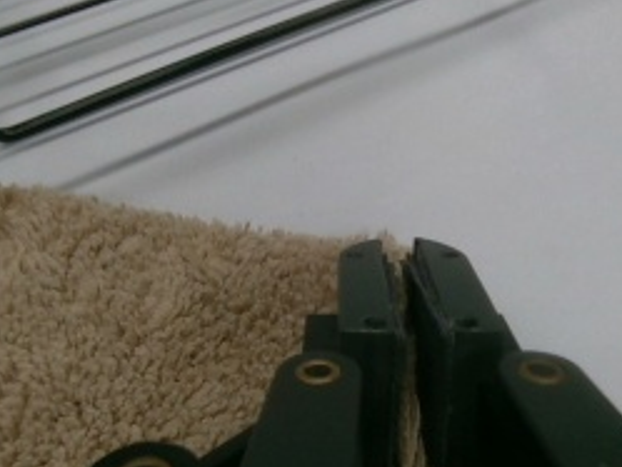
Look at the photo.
Relative to the camera, is the surface at (490, 23) farther off than the beige terry towel @ (48, 368)? yes
Work out how far the surface at (620, 273) is from the camera's viewpoint. I need it in centimeters. 13.8
I want to know how far the surface at (168, 168) is from the camera. I need it in centimeters. 16.1
I want to know how far the surface at (48, 46) is from the camera. I need it in centimeters. 18.9
The surface at (183, 206) and the surface at (580, 335): which one is nearer to the camera? surface at (580, 335)
What's the depth of the surface at (353, 315) in this frame? I need it in centimeters. 7.9
Estimate the distance that separates the beige terry towel @ (48, 368) and the surface at (183, 206). I need it in centimeters. 6.7
